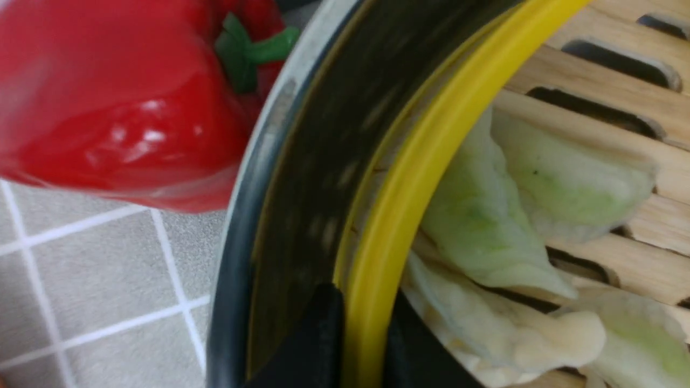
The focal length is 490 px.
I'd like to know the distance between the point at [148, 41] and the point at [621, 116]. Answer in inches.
The point at [621, 116] lies at a distance from the point at [148, 41] of about 4.8in.
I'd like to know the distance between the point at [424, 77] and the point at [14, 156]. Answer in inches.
The point at [14, 156] lies at a distance from the point at [424, 77] of about 3.9in.
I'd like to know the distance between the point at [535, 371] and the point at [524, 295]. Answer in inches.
The point at [524, 295] lies at a distance from the point at [535, 371] of about 0.7in.
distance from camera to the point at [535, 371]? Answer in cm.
The estimated depth of the point at [535, 371] from the camera is 11.6cm.
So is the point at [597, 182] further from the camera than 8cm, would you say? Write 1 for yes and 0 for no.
1
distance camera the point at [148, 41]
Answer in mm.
Looking through the camera, the point at [148, 41] is about 115mm away.
